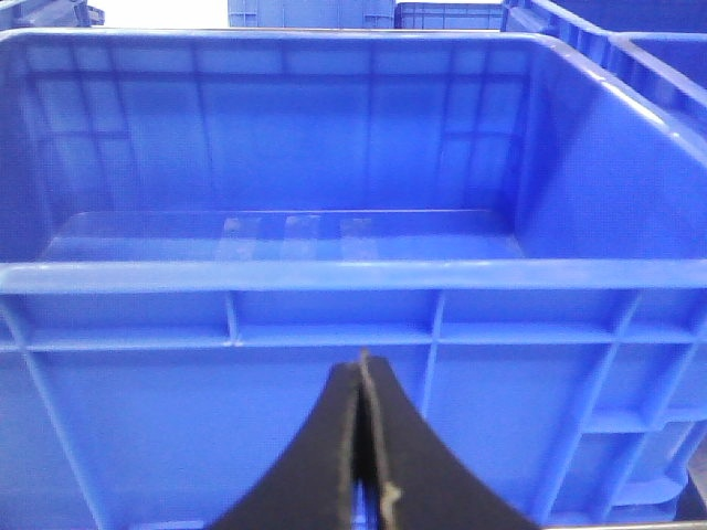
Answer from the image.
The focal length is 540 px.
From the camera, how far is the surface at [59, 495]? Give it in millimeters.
The camera sees the surface at [59, 495] at a depth of 221mm.
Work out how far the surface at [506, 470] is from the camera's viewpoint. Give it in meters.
The surface at [506, 470] has a depth from the camera of 0.226m.
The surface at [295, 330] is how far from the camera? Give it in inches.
In this image, the depth of the surface at [295, 330] is roughly 6.9in.
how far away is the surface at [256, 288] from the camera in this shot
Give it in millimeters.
The surface at [256, 288] lies at roughly 156mm from the camera.
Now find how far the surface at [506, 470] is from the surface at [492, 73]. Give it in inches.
The estimated distance from the surface at [506, 470] to the surface at [492, 73] is 11.7in.
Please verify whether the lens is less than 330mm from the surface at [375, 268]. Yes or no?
yes
